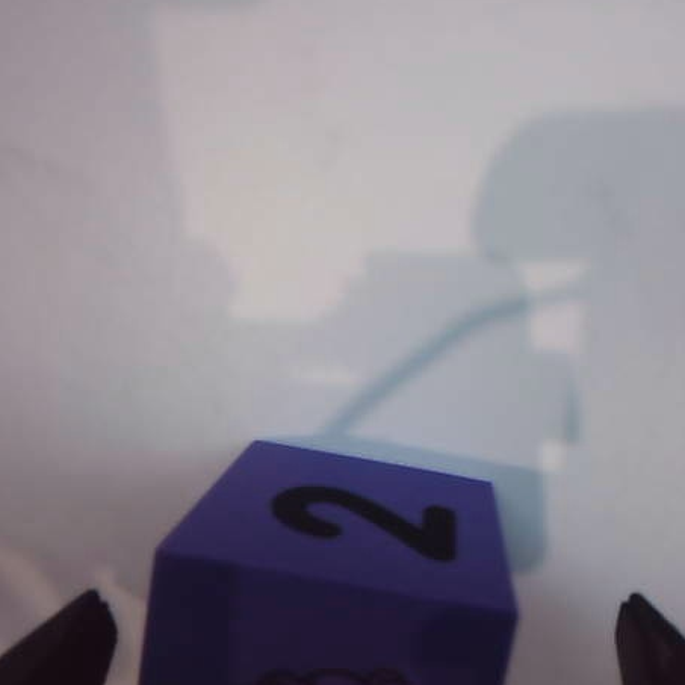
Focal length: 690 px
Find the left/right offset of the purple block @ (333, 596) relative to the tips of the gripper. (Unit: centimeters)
left by 0.4

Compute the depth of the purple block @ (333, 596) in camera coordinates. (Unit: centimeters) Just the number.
9.5

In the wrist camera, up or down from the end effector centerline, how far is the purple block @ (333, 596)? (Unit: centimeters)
up by 0.3

